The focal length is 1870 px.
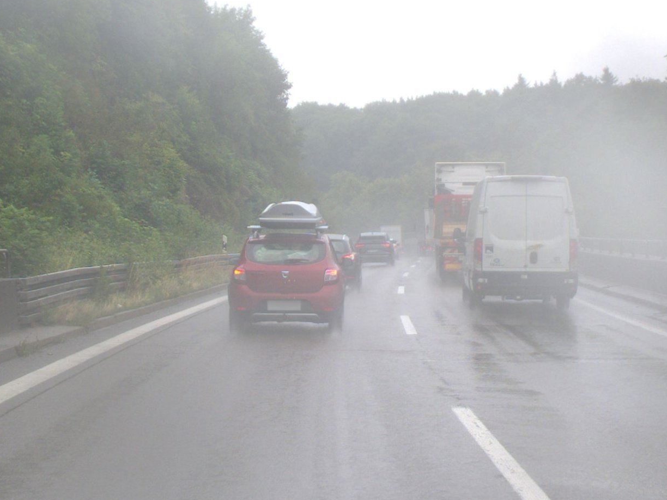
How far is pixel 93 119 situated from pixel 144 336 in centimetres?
3821

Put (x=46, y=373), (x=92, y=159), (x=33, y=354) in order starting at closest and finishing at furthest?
(x=46, y=373), (x=33, y=354), (x=92, y=159)

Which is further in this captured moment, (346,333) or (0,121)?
(0,121)

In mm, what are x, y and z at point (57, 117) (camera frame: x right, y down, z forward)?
(-8043, -3834, 54300)

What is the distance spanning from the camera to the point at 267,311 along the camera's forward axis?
26645mm

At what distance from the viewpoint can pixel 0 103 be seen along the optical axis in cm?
4629

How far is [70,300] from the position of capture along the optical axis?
29.0m

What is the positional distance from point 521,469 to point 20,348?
10.5m

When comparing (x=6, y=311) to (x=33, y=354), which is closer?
(x=33, y=354)

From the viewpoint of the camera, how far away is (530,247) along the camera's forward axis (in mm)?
34129

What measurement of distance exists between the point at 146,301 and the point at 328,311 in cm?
729

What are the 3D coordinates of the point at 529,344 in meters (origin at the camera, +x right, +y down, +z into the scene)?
(3.61, 1.73, 34.32)

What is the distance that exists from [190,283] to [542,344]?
337 inches

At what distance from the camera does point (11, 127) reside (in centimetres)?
4395

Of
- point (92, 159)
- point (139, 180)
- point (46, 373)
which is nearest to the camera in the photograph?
point (46, 373)

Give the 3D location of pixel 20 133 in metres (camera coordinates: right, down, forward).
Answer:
(-7.40, -2.74, 44.05)

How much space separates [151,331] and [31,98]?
83.0 ft

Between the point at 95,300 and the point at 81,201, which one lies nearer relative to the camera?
the point at 95,300

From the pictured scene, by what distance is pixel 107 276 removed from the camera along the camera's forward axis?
3289 centimetres

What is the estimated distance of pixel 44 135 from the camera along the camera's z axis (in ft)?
177

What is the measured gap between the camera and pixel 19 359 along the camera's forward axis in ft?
68.2

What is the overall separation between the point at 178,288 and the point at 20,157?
958 centimetres

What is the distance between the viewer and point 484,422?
14962mm
